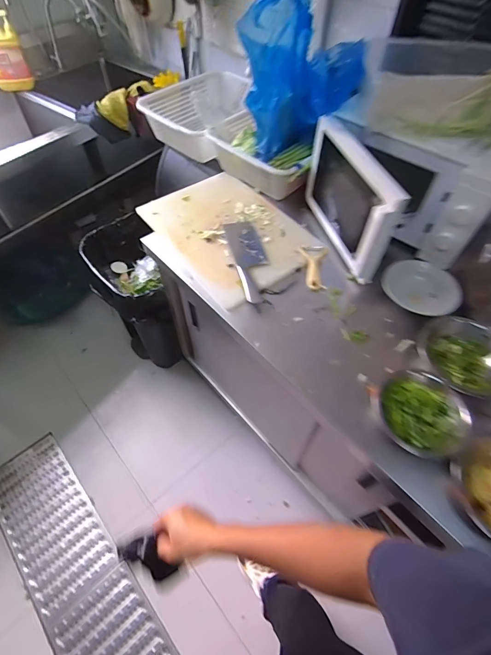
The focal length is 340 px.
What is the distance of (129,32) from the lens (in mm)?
1691

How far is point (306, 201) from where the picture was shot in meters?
1.029

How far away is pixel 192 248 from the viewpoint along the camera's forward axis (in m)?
0.926

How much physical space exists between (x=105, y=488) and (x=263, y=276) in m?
1.059

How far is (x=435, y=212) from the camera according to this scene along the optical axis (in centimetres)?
81.9

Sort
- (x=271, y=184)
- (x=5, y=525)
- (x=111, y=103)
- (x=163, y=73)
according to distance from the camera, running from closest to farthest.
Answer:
(x=271, y=184) < (x=5, y=525) < (x=111, y=103) < (x=163, y=73)

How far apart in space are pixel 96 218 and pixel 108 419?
1.375 m

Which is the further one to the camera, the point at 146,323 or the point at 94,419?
the point at 94,419

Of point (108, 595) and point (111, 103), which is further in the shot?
point (111, 103)

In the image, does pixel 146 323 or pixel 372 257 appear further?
pixel 146 323

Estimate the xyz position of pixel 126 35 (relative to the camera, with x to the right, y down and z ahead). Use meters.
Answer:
(-0.607, -1.493, 1.750)

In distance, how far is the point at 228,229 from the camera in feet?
3.175

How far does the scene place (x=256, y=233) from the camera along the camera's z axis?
949 mm

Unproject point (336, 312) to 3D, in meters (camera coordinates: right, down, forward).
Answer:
(0.222, -0.038, 0.832)

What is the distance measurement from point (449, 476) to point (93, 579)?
3.892 feet

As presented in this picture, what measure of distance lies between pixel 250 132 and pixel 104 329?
118.9cm

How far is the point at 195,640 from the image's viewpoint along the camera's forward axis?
106.6 cm

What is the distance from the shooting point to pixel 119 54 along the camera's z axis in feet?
6.240

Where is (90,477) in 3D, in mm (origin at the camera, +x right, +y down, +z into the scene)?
(-607, 589, 1343)

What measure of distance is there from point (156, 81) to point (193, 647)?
2.217 meters

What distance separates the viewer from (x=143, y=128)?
1.540m

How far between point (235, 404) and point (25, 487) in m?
0.860

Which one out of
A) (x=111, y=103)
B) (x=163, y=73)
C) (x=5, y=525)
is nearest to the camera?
(x=5, y=525)
